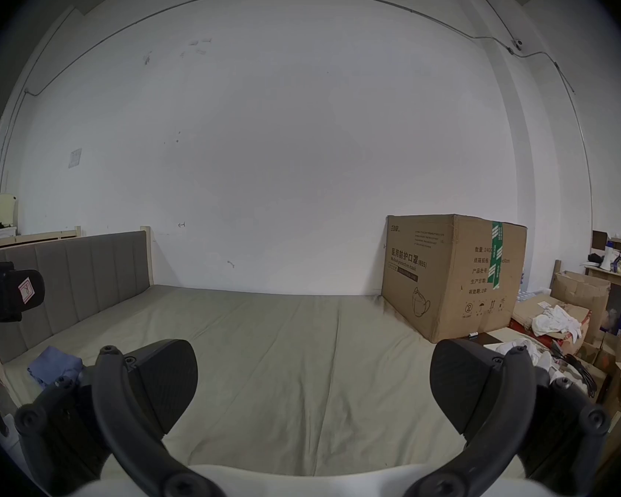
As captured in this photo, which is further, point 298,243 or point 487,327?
point 298,243

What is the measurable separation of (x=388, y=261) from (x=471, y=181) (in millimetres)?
938

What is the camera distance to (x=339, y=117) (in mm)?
1112

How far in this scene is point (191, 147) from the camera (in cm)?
107.6

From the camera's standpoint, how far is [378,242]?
1235 millimetres

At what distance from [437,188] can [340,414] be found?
1378mm

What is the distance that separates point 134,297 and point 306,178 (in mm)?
1204

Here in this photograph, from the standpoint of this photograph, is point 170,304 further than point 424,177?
No

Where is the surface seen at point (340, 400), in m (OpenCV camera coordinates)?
(0.073, 0.377, 0.429)

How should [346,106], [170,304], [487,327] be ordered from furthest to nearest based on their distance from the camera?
[346,106] > [170,304] > [487,327]

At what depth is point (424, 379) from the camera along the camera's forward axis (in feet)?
1.567

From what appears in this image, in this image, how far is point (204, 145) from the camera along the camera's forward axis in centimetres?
108.2

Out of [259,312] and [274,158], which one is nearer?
[259,312]

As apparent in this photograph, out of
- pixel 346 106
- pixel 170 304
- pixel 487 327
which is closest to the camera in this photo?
pixel 487 327

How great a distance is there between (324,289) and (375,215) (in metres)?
0.541

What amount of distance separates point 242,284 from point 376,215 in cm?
90.2

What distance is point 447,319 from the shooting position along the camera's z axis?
666 mm

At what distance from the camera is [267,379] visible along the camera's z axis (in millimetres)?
494

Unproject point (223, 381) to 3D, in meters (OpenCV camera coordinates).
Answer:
(-0.232, 0.358, 0.460)

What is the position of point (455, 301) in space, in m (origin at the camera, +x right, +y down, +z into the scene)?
(0.546, 0.205, 0.657)

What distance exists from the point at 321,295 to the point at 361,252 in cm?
34.8

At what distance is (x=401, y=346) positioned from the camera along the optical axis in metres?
0.670

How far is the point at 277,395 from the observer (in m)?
0.437
